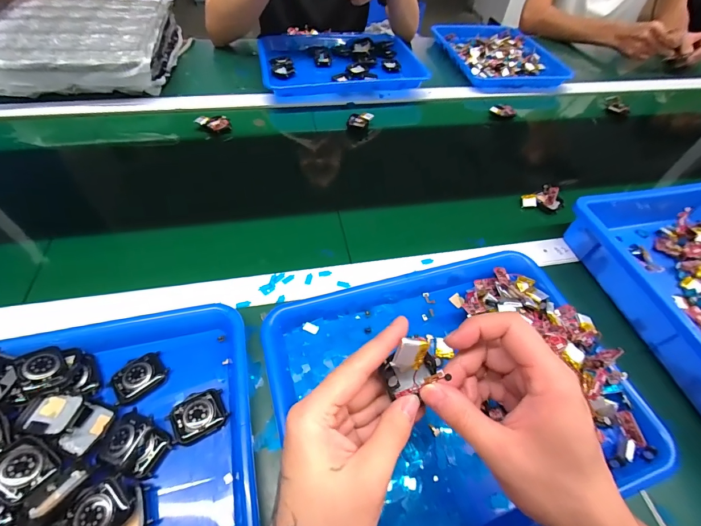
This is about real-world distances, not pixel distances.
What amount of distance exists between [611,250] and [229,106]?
25.48 inches

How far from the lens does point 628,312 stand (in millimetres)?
393

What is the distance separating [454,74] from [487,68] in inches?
3.51

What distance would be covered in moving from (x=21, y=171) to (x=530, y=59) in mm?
1738

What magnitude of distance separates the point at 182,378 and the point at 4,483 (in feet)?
0.424

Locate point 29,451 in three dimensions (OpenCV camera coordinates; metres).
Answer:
(-0.246, 0.145, 0.258)

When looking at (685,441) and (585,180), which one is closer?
(685,441)

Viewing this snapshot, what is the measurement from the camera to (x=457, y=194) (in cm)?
164.6

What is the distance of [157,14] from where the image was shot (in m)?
0.646

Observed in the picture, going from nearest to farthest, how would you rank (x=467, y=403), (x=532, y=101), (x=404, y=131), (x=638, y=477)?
(x=467, y=403) < (x=638, y=477) < (x=532, y=101) < (x=404, y=131)

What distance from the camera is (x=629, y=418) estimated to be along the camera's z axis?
1.028 ft

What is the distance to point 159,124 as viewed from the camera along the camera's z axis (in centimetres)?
65.6

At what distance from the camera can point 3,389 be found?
28.5 centimetres

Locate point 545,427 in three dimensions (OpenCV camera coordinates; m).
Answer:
(0.107, 0.090, 0.184)

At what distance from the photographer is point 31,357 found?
0.978 feet

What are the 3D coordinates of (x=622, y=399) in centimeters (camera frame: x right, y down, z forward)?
(25.9, 13.0, 32.0)

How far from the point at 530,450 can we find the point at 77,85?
0.817m

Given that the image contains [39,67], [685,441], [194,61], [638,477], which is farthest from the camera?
[194,61]

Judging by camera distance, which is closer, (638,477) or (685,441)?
(638,477)

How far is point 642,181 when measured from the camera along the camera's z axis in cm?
113.2

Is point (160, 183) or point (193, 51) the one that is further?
point (160, 183)

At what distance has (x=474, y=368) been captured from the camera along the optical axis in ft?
0.748

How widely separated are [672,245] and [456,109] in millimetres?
444
